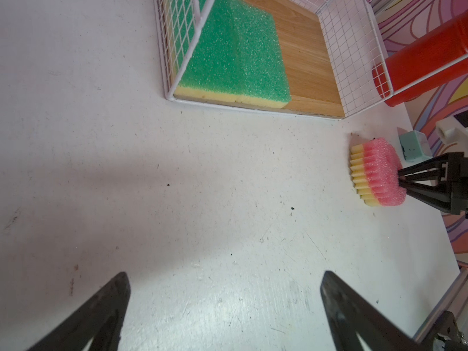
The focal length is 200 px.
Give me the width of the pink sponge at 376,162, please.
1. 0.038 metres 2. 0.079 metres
2
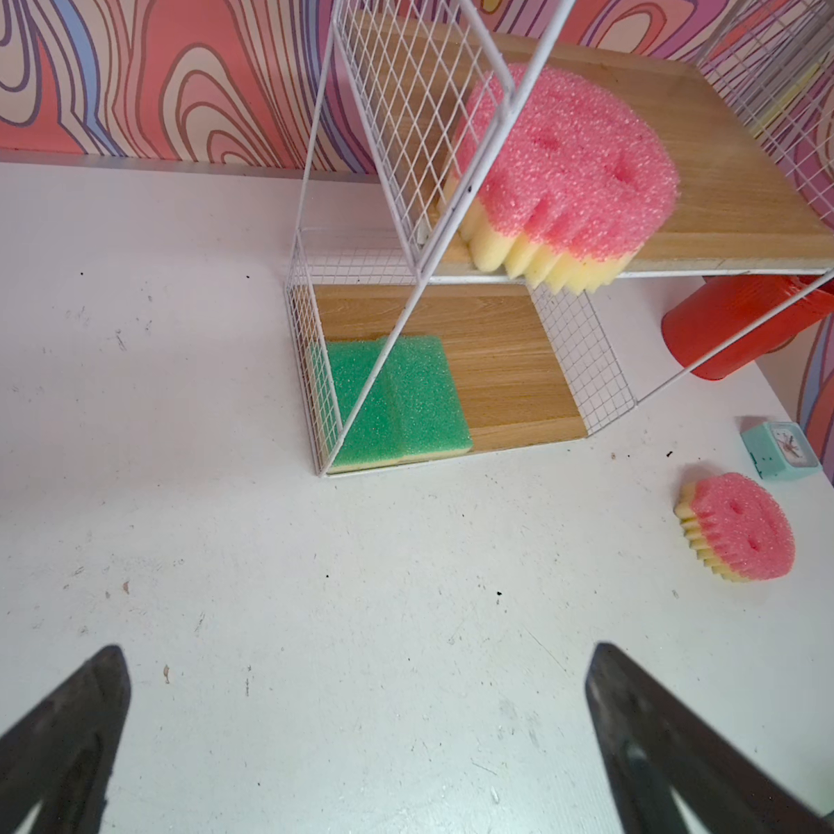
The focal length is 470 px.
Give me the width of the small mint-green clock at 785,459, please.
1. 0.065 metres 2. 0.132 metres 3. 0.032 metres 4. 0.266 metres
1
